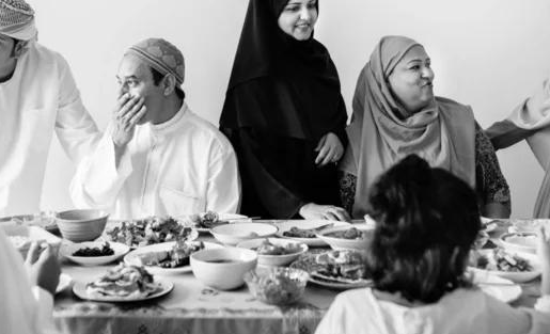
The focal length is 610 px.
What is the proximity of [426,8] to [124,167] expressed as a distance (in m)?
2.26

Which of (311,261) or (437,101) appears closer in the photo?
(311,261)

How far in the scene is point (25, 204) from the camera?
9.47 ft

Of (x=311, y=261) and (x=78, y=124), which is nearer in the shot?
(x=311, y=261)

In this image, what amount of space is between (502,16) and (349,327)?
10.5ft

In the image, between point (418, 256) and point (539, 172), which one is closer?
point (418, 256)

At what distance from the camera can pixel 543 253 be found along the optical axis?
1.32 metres

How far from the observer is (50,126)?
2.90 meters

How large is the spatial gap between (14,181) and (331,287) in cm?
195

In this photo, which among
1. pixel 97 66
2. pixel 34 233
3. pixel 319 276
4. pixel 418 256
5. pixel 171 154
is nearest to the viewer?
pixel 418 256

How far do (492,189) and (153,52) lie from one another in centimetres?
161

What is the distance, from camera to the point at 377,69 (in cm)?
287

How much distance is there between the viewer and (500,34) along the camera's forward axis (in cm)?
378

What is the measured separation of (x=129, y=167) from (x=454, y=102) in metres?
1.54

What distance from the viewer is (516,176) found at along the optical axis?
12.9 ft

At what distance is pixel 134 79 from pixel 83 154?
60 cm

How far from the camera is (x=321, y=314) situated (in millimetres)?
1309

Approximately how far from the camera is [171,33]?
11.8 feet

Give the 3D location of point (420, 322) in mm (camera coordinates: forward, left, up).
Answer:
(1020, -241, -259)

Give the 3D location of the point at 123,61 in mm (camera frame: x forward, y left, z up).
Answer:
(2517, 625, 436)

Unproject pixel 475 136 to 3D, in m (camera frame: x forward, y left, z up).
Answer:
(2.85, -0.93, 0.14)

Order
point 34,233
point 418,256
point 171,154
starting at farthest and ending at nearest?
point 171,154, point 34,233, point 418,256

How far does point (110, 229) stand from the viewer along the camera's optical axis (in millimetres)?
1998
